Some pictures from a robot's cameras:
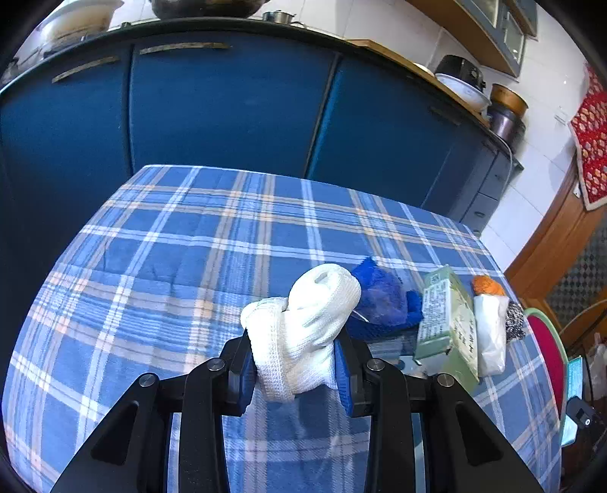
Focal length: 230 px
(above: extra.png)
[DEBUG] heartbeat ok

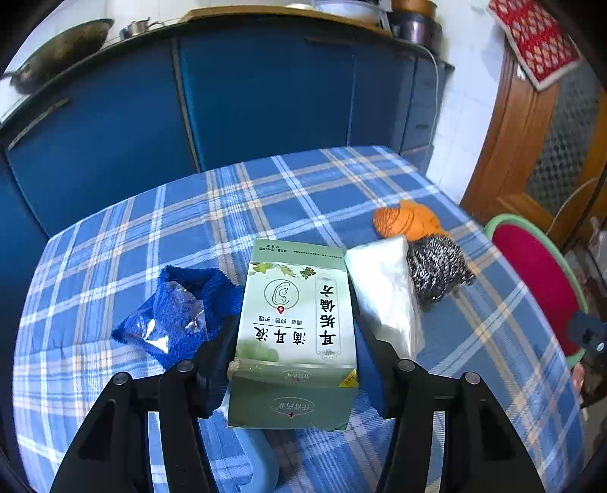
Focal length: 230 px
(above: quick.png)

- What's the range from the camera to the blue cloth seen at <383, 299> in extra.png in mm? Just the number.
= 142
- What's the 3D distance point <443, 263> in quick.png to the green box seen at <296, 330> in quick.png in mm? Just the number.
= 97
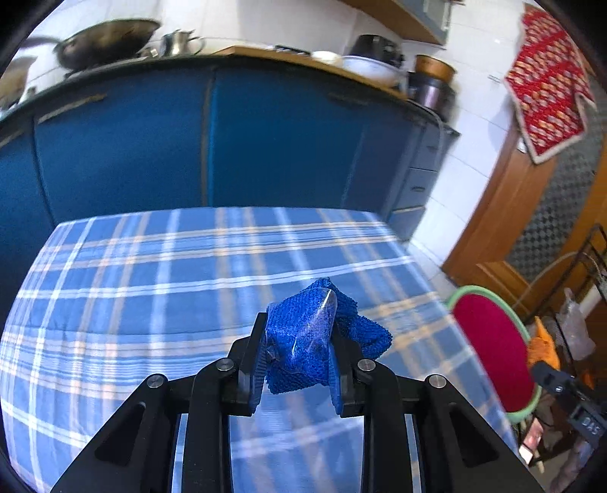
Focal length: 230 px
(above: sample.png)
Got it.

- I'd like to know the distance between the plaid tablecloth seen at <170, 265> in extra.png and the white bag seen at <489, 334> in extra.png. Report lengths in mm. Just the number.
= 266
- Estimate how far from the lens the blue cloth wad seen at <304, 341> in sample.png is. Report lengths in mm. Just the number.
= 91
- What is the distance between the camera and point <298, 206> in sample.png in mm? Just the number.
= 701
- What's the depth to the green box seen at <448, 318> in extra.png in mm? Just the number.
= 128
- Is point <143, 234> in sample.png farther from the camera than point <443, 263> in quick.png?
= yes
